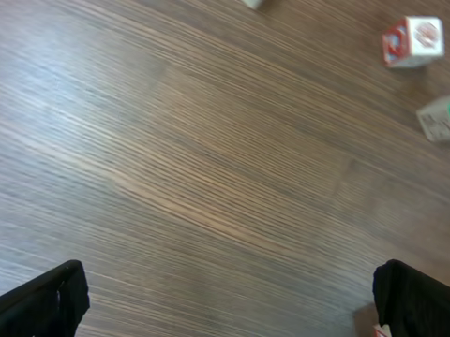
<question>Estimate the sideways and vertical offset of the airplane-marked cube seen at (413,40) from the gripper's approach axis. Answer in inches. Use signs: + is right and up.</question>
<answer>[5.4, 2.3]</answer>
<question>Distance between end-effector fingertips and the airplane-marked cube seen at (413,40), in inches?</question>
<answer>9.3</answer>
